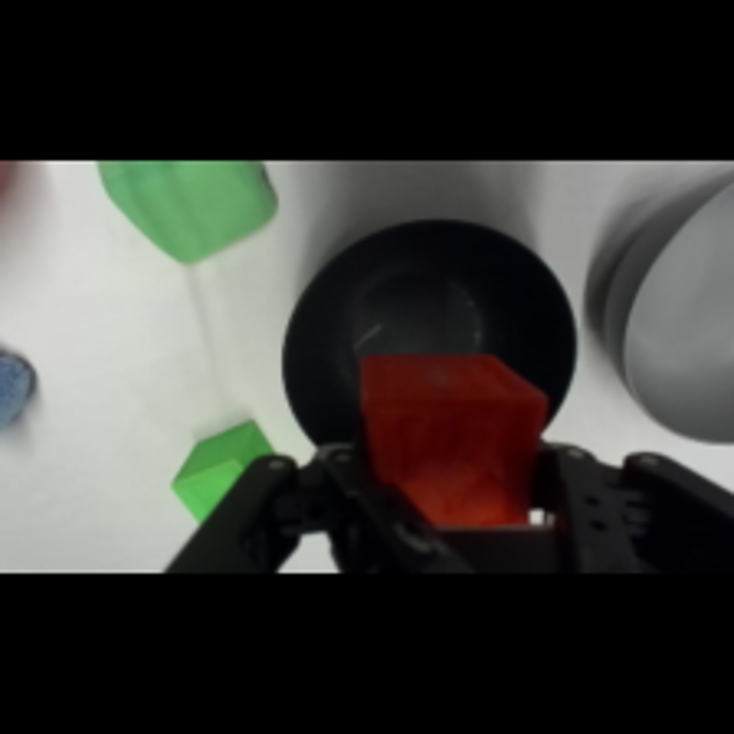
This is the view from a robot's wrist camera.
Question: If I drew a straight line from the spot at (217, 312) to the grey-white bowl seen at (673, 312), how long would it be? A rough figure will do. (Use 'null' if it's out of view.)
Answer: 0.33 meters

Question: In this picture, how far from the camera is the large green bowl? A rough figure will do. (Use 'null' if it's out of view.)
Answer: null

Question: Quick one: depth of the spot at (70, 434)? A rough figure will do.
Answer: 0.33 meters

Question: For this image, determine the depth of the spot at (50, 185). A rough figure will do.
Answer: 0.26 meters

